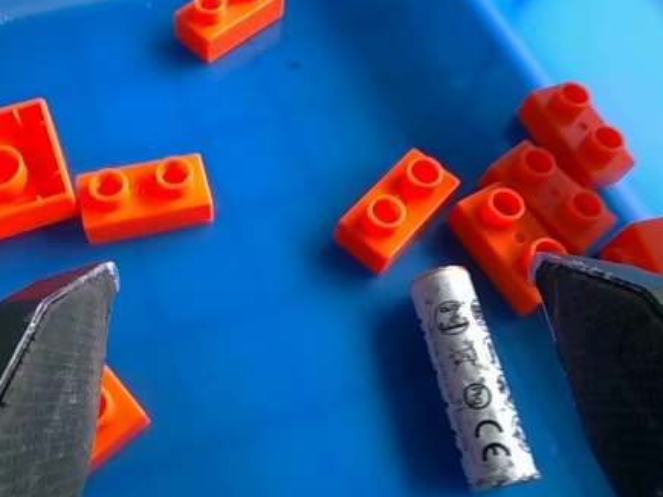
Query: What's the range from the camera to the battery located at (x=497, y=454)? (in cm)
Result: 12.1
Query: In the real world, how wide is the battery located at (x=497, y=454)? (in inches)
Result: 0.5
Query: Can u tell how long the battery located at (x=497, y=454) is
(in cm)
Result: 4.7
